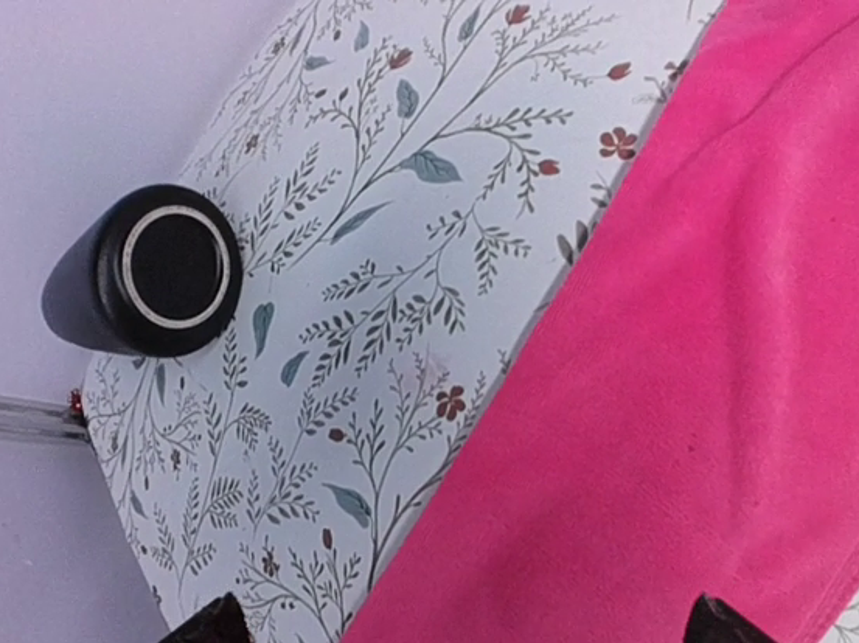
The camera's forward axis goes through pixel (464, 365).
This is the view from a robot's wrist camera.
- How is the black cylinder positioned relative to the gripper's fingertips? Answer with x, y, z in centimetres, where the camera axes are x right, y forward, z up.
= (-16.4, 14.7, 9.6)
